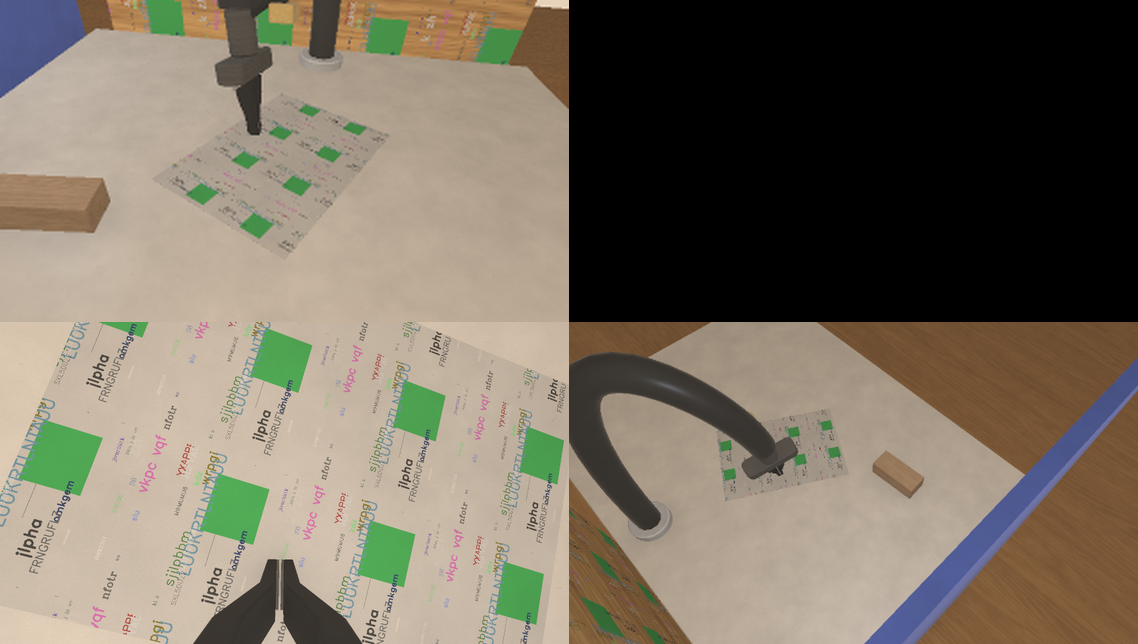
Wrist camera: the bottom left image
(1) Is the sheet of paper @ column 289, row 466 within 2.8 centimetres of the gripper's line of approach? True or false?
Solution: false
